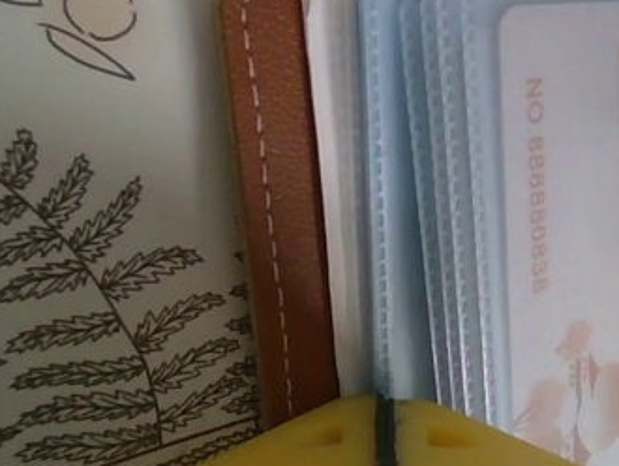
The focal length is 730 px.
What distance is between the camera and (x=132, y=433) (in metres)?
0.088

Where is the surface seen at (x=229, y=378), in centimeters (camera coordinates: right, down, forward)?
(-1.0, 1.8, 9.2)

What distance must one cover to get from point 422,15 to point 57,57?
4.0 centimetres

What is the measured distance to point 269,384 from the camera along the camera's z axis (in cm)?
9.2

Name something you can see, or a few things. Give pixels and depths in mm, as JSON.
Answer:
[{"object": "card holder", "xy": [272, 188], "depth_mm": 86}]

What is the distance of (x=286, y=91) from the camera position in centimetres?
8.4

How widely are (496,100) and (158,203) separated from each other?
41 millimetres

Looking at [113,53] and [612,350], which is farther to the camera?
[612,350]

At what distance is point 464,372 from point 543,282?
1.5 centimetres

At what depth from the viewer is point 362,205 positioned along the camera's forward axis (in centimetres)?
9.0

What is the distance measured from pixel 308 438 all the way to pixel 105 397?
0.077ft

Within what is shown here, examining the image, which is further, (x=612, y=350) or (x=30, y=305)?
(x=612, y=350)

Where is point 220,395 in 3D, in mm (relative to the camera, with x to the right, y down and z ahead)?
(-11, 20, 92)

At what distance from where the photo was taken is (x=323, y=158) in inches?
3.44

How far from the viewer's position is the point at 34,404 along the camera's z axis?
83mm

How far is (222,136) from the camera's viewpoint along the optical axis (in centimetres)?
8.6

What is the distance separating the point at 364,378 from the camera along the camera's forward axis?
0.096m
